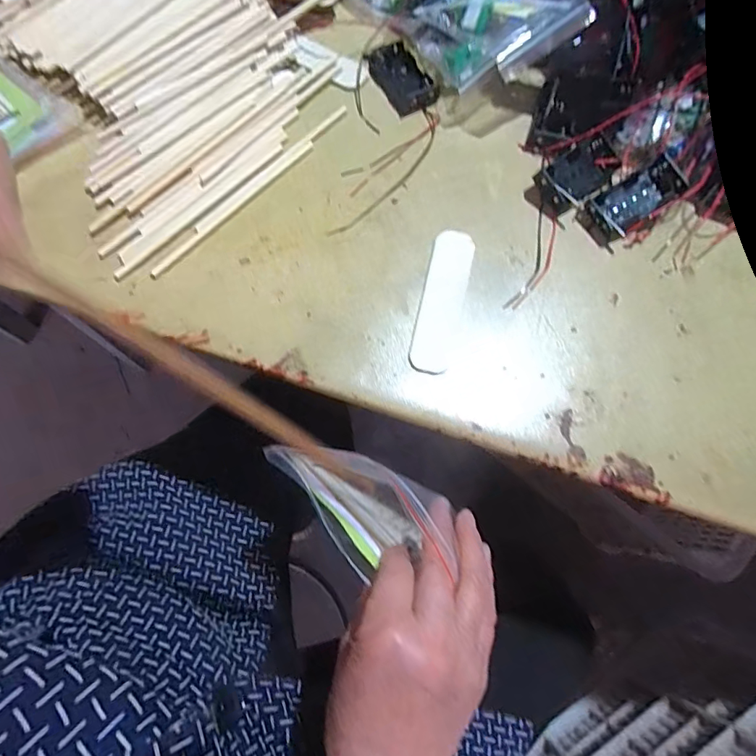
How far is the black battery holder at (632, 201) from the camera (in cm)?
33.0
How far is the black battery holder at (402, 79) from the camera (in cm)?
37.4
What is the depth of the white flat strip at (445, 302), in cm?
31.6
